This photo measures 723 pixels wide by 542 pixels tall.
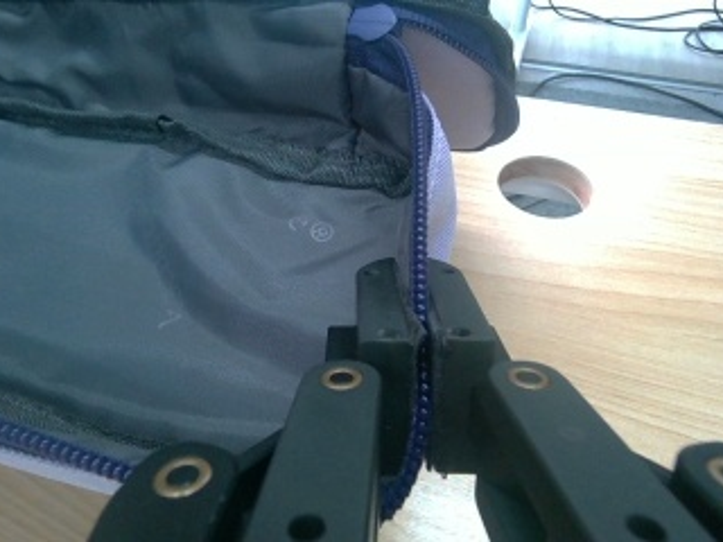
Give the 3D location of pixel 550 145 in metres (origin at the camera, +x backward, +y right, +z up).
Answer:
(-0.285, 0.110, 0.073)

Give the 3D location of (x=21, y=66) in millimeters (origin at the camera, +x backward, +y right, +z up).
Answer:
(-163, -113, 68)

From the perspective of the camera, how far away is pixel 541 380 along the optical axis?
0.068 meters

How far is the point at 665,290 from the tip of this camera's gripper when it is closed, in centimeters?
16.5

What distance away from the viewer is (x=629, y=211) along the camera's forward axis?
0.250 meters

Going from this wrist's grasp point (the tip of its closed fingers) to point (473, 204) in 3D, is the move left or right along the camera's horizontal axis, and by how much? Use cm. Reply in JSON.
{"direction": "right", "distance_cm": 4.9}

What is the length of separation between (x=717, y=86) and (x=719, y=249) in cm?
161.6

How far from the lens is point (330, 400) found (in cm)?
6.4

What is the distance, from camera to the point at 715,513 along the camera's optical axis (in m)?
0.050

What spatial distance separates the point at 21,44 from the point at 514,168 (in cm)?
23.2

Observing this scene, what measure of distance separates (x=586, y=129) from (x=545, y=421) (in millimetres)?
281

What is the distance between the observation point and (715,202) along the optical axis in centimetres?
25.3

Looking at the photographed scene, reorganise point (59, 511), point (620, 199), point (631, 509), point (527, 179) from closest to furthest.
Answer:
point (631, 509), point (59, 511), point (620, 199), point (527, 179)

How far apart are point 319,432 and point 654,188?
265 mm

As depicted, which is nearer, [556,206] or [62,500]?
[62,500]

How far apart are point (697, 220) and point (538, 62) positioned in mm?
1536

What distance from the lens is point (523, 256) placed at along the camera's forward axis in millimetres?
233

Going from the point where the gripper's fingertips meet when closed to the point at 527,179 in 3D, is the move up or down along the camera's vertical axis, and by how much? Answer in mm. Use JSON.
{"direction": "up", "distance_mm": 58}

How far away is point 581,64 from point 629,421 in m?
1.670

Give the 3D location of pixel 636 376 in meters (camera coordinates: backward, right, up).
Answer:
(-0.192, 0.108, -0.041)

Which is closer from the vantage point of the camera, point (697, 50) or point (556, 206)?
point (556, 206)

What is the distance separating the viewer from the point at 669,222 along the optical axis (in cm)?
24.4

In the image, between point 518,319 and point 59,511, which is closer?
point 59,511

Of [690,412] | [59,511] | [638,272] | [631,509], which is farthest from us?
[638,272]

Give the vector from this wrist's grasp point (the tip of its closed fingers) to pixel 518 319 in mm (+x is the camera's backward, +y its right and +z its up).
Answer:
(-98, 58, -14)

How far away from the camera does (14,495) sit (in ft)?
0.533

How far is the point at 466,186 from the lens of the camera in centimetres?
26.5
